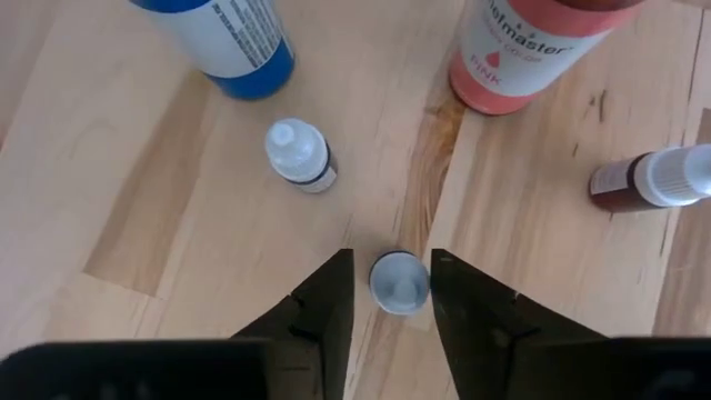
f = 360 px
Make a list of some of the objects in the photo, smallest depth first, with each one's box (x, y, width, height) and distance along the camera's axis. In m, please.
pink paint bottle: [450, 0, 192, 114]; 0.096 m
blue paint bottle: [131, 0, 163, 100]; 0.107 m

